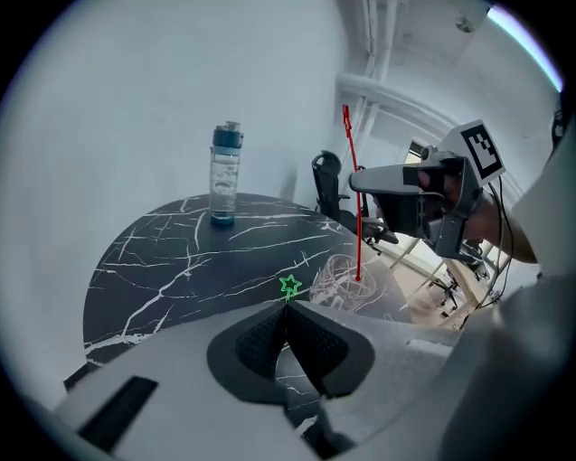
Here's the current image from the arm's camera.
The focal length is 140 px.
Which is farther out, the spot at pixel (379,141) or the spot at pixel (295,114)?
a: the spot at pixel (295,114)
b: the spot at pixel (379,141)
b

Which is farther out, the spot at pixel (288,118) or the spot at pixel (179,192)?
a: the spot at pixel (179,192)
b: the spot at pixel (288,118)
b

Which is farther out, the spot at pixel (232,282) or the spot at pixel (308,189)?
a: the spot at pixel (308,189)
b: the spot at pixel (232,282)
a

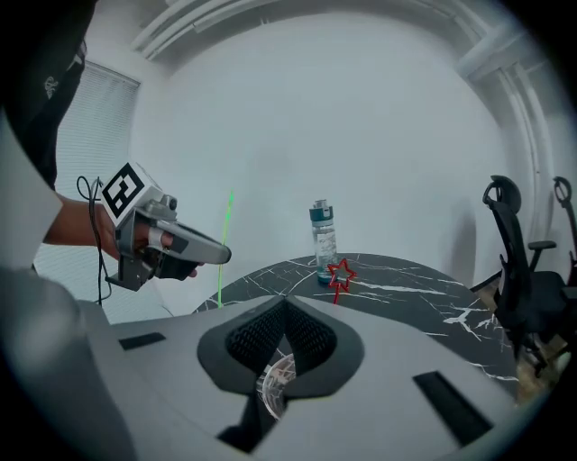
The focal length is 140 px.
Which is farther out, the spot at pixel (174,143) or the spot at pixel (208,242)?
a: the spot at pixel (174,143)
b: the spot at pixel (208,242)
a

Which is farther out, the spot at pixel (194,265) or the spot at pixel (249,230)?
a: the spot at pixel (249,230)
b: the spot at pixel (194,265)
a

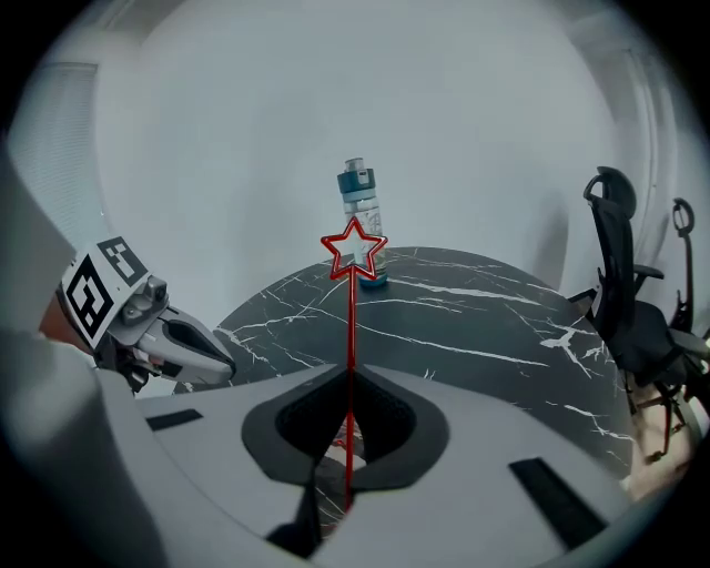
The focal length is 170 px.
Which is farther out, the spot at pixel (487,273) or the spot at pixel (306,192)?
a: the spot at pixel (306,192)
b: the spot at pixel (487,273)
a

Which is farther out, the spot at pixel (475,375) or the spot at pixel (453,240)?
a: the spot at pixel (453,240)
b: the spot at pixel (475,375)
a

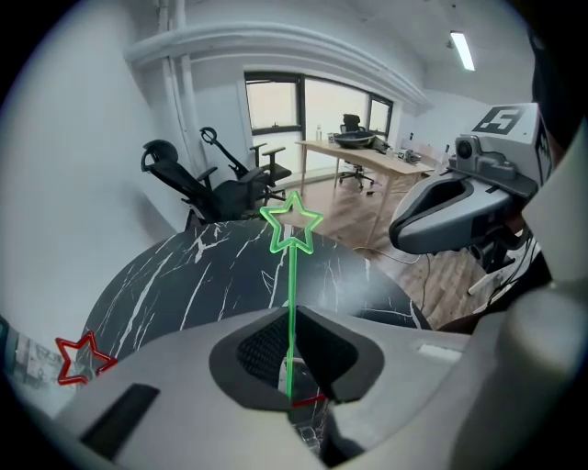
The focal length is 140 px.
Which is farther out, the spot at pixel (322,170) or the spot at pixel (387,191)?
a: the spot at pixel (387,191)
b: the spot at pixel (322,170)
b

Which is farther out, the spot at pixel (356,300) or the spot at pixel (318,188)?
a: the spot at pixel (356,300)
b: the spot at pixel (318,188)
b

